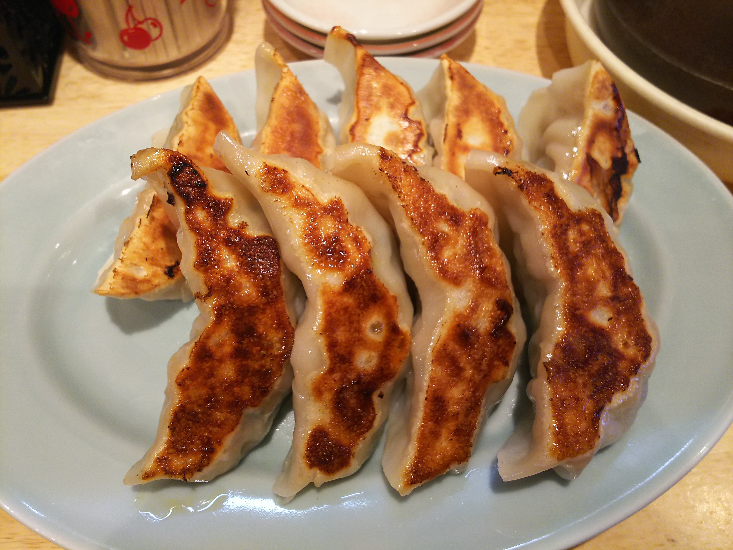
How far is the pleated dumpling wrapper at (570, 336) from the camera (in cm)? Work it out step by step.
Edges: (530, 163), (566, 478)
Physical span ≈ 9.1 cm
Apparent span = √((566 − 530)² + (478 − 163)²) = 317 px
Focal length ≈ 550 px
Distance = focal length × physical span ÷ apparent span = 550 × 9.1 ÷ 317 = 15.8 cm
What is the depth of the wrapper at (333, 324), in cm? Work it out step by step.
Edges: (225, 134), (287, 498)
Physical span ≈ 10.7 cm
Apparent span = √((287 − 225)² + (498 − 134)²) = 369 px
Distance = focal length × physical span ÷ apparent span = 550 × 10.7 ÷ 369 = 15.9 cm
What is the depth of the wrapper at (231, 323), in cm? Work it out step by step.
Edges: (216, 169), (210, 480)
Physical span ≈ 8.9 cm
Apparent span = √((216 − 210)² + (480 − 169)²) = 311 px
Distance = focal length × physical span ÷ apparent span = 550 × 8.9 ÷ 311 = 15.7 cm
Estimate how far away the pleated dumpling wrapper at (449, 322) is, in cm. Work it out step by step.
Edges: (368, 142), (428, 481)
Physical span ≈ 9.9 cm
Apparent span = √((428 − 368)² + (481 − 142)²) = 344 px
Distance = focal length × physical span ÷ apparent span = 550 × 9.9 ÷ 344 = 15.8 cm
